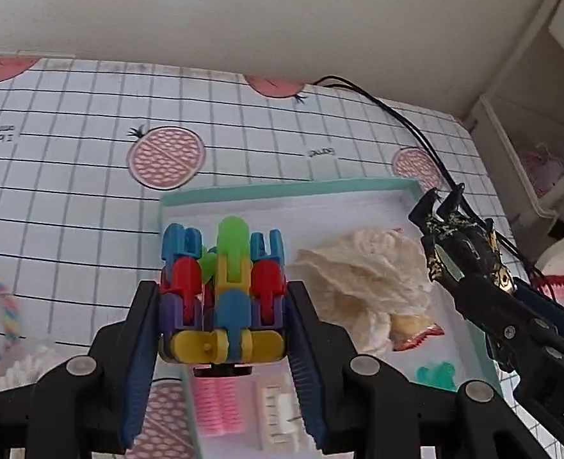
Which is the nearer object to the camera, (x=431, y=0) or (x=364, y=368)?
(x=364, y=368)

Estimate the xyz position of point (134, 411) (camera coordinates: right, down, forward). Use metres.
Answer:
(-0.030, 0.040, 0.075)

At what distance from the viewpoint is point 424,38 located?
1.363ft

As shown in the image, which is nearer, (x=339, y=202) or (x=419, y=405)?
(x=419, y=405)

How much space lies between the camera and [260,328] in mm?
107

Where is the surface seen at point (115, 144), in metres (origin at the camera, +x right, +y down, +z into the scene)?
(-0.133, -0.067, 0.291)

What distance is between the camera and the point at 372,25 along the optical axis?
393 mm

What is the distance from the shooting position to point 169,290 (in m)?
0.105

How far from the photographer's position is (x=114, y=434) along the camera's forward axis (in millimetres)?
64

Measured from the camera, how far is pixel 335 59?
1.411 feet

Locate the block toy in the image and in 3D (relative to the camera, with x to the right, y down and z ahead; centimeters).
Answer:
(222, 297), at (-1.5, 1.8, 10.3)

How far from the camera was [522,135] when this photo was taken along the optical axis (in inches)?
20.72

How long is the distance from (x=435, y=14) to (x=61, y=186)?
435mm

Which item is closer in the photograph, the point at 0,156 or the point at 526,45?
the point at 0,156

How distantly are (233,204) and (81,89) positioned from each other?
184mm

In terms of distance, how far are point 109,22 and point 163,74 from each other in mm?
95

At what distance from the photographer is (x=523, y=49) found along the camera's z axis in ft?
1.389

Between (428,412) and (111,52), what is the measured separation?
0.436 meters

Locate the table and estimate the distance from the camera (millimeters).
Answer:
(28,187), 249 millimeters
